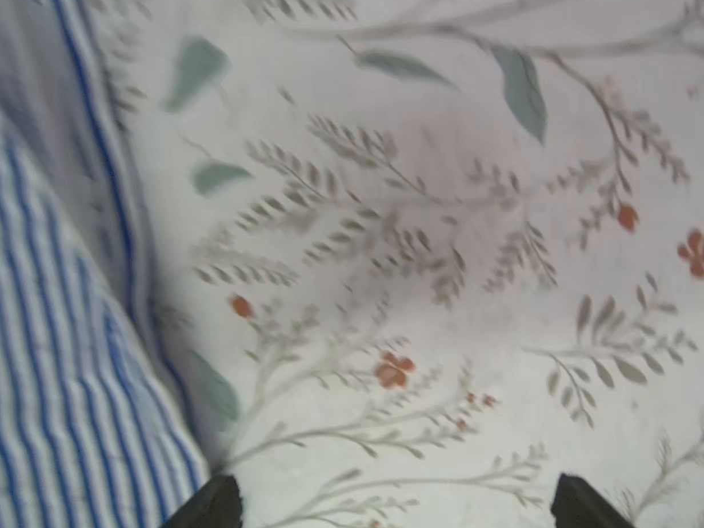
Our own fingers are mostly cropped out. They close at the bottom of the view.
| TCP lateral offset to the striped cloth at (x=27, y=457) (millimetres; positive means left) | 144 |
| the striped cloth depth (from camera) (millimetres) | 149 |
